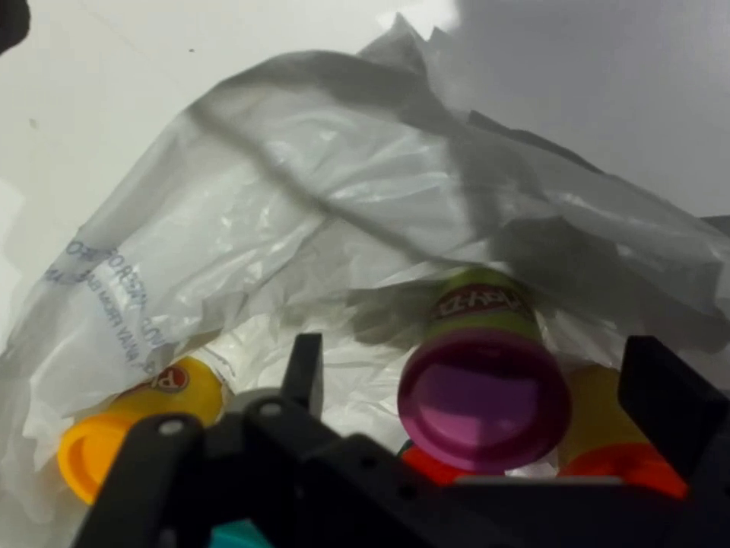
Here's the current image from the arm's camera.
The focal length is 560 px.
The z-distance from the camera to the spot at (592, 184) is 13 cm.
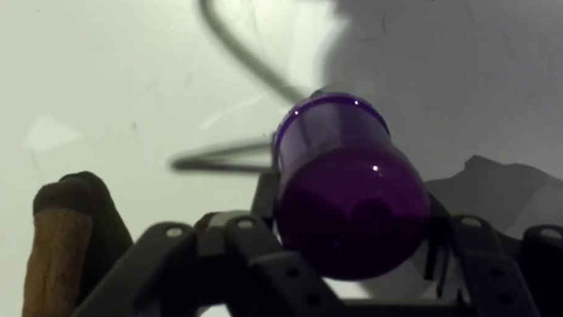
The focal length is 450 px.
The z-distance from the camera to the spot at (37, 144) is 24 cm.
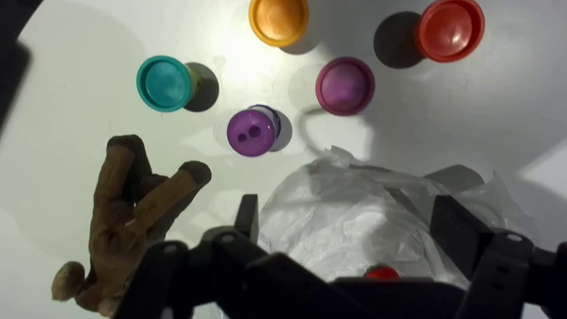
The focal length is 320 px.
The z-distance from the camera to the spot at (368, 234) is 36 cm.
